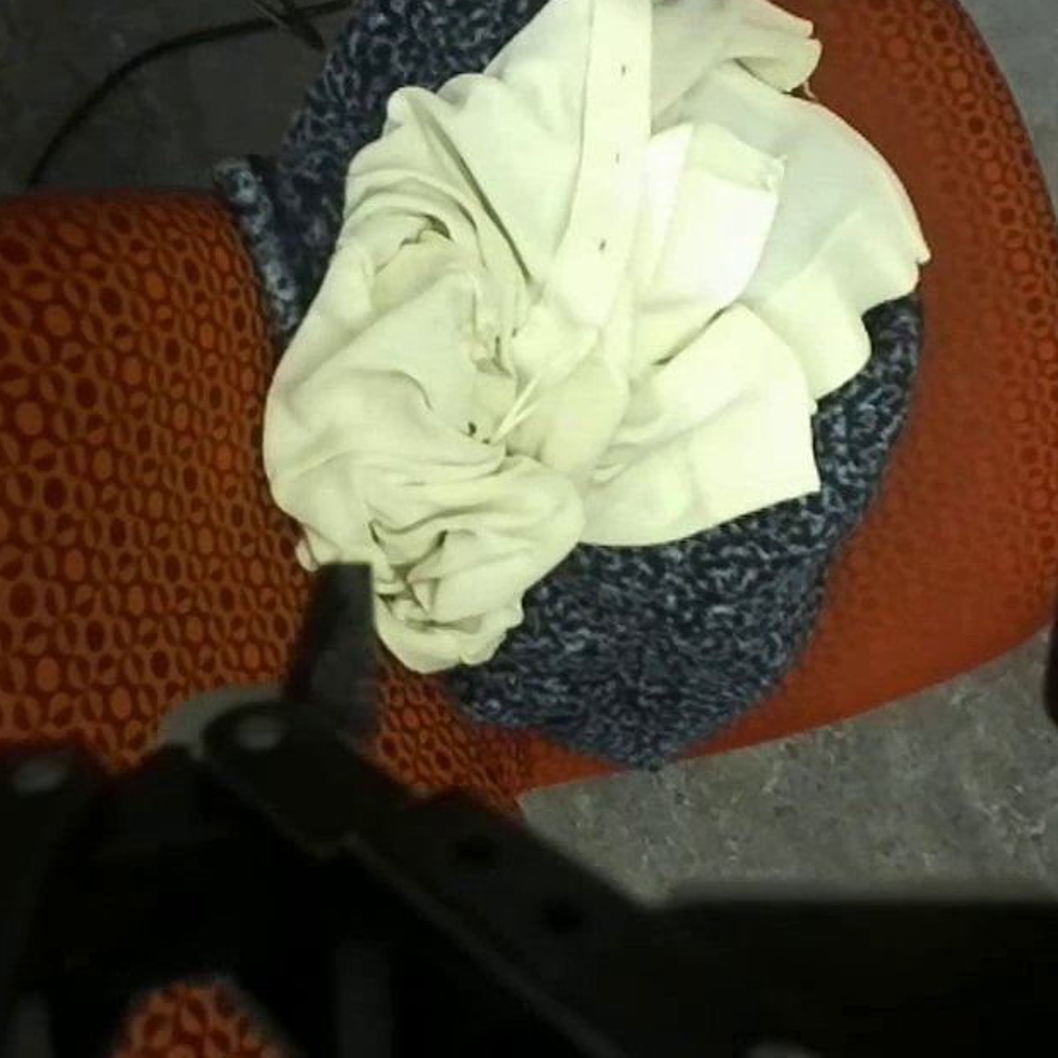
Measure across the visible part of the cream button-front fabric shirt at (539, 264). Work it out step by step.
Physical span ≈ 27.1 cm
Edge pixels: (439, 89), (693, 532)
Span in the image = √((693 − 439)² + (532 − 89)²) = 511 px
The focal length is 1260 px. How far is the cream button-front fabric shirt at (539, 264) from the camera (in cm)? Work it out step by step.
Depth = focal length × physical span / span in the image = 1260 × 27.1 / 511 = 66.8 cm
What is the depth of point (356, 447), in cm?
59.7
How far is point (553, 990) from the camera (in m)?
0.079
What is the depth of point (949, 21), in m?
0.755
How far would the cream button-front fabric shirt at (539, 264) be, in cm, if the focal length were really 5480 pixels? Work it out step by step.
Depth = focal length × physical span / span in the image = 5480 × 27.1 / 511 = 290.6 cm
